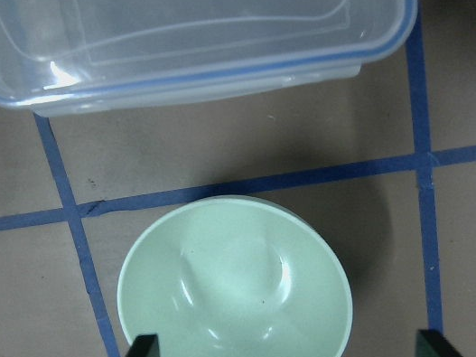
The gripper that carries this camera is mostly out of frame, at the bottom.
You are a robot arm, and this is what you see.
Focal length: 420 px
gap between jaw tips and the green bowl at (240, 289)?
Answer:
The green bowl lies roughly 13.7 centimetres from the fingertips.
